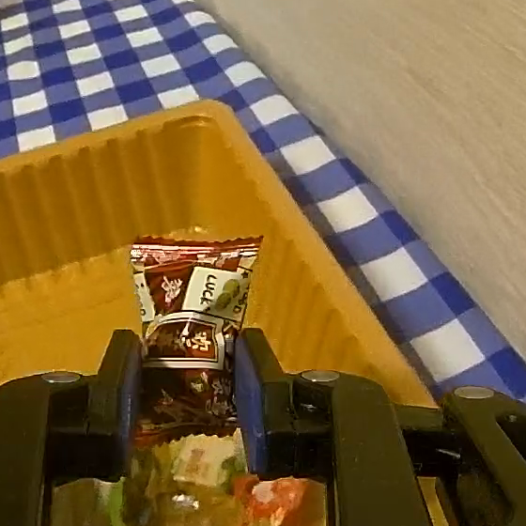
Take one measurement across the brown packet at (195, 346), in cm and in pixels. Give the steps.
Physical size ≈ 4.1 cm
Edge pixels: (195, 240), (195, 432)
Size in pixels = 432 − 240 = 192 px
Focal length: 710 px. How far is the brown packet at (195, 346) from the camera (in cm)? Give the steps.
Distance = focal length × physical size / size in pixels = 710 × 4.1 / 192 = 15.2 cm
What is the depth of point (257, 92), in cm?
51.4
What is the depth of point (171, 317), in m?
0.146
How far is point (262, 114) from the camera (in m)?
0.493
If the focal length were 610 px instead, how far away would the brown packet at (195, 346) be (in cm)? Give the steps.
Distance = focal length × physical size / size in pixels = 610 × 4.1 / 192 = 13.0 cm
